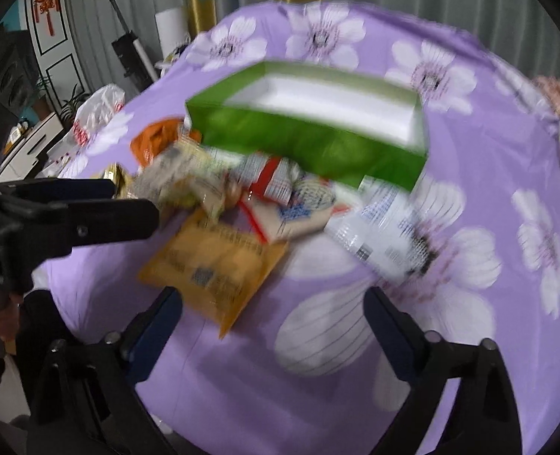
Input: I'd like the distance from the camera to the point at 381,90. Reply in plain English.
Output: The camera is 11.2 inches from the point at 381,90.
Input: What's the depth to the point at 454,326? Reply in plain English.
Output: Roughly 5.4 inches.
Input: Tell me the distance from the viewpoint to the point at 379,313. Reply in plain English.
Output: Somewhere near 3.5 inches.
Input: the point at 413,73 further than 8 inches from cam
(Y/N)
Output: Y.
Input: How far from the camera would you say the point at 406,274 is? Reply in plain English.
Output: It's roughly 6.7 inches from the lens.
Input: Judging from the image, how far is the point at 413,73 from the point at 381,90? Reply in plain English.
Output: Around 10.0 inches, point to point.
